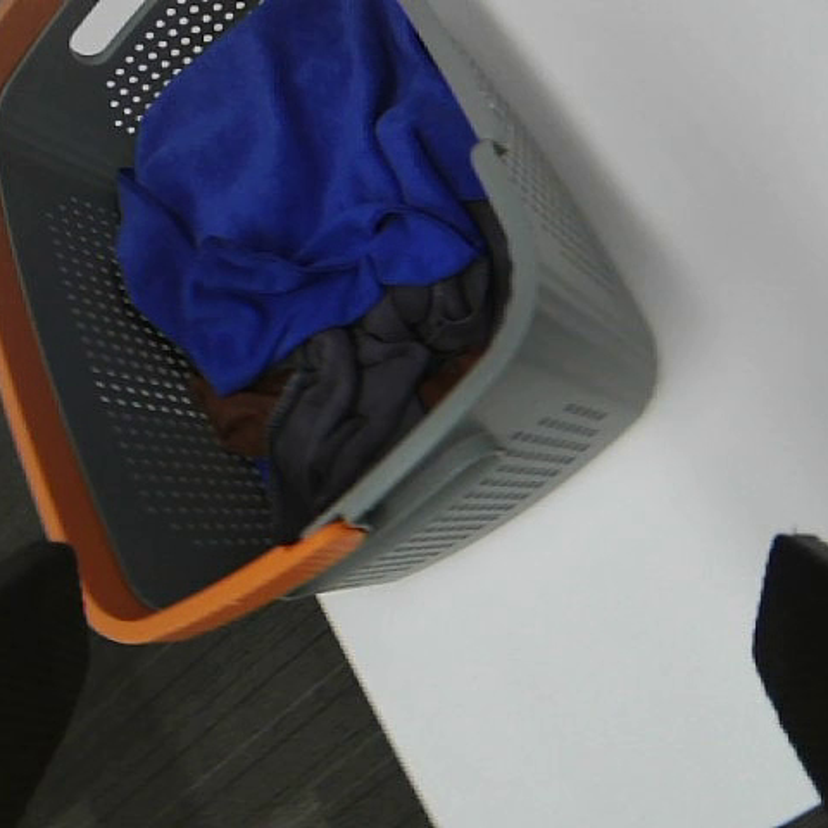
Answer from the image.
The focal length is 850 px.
Operator: What offset, measured in the gripper's frame, separates the fingertips from the deep blue towel at pixel (294, 181)? [inches]
Robot: Left 2.7 in, then up 0.0 in, then forward 16.2 in.
Operator: Which way is the grey basket at pixel (563, 345) from the fingertips, left or right, and how far? [inches]
Robot: Right 2.2 in.
Operator: What's the along-axis gap between the gripper tips and the grey basket at pixel (563, 345)? [inches]
Robot: 8.0 in.
